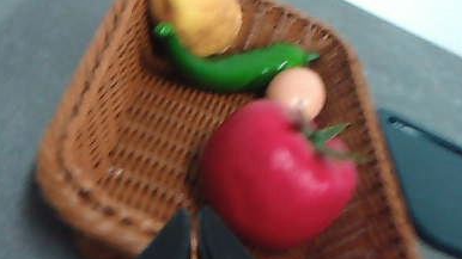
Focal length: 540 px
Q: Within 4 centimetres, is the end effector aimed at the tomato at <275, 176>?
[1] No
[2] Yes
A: [1]
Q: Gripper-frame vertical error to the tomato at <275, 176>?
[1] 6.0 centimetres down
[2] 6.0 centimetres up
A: [1]
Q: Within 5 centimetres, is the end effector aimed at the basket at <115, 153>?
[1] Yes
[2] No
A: [2]
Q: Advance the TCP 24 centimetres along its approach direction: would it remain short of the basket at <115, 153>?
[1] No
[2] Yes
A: [1]
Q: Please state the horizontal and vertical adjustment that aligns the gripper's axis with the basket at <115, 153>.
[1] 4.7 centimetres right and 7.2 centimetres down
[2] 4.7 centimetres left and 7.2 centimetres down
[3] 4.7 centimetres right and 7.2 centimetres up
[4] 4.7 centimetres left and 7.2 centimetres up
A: [2]
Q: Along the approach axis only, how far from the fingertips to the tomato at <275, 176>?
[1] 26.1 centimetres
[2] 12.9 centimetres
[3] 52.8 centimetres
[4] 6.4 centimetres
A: [2]
